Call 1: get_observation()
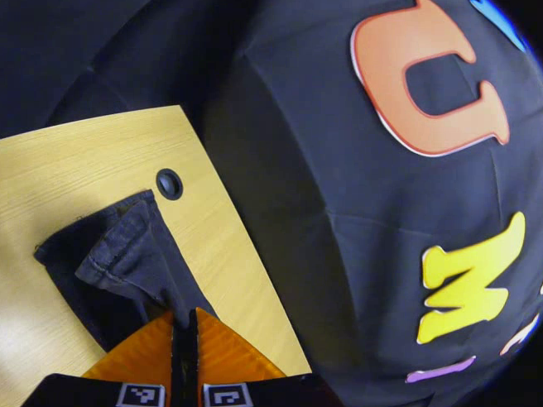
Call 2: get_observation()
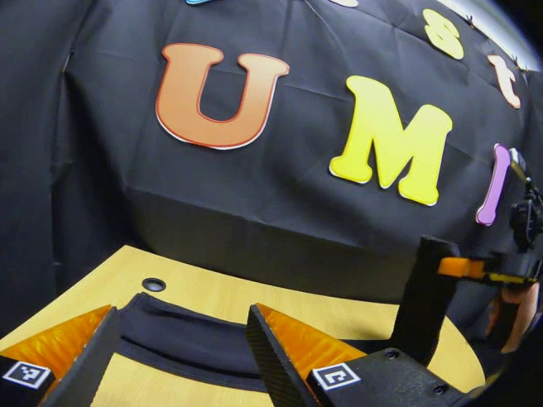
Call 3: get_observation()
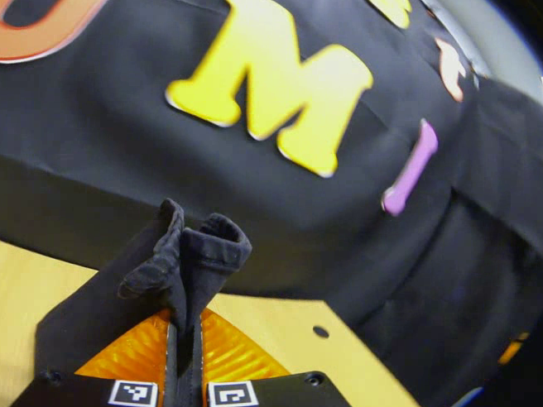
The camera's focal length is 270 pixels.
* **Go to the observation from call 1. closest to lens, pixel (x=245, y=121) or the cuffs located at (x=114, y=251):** cuffs located at (x=114, y=251)
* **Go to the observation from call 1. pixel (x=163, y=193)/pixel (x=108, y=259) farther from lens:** pixel (x=163, y=193)
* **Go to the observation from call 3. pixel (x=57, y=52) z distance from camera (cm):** 22
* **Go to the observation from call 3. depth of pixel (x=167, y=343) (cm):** 9
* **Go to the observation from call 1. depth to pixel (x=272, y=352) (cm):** 54
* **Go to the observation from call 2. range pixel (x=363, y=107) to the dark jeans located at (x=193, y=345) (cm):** 70
